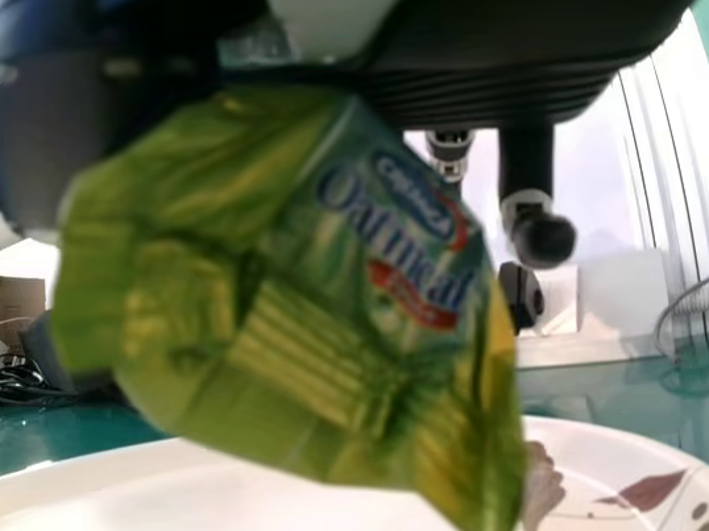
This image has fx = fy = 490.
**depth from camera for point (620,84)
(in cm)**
50.7 cm.

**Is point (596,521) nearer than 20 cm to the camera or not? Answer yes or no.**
Yes.

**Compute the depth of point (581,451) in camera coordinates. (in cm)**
18.0 cm.

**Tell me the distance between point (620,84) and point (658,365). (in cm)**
33.6 cm.

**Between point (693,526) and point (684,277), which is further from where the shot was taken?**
Point (684,277).

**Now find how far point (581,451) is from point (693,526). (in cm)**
7.8 cm.

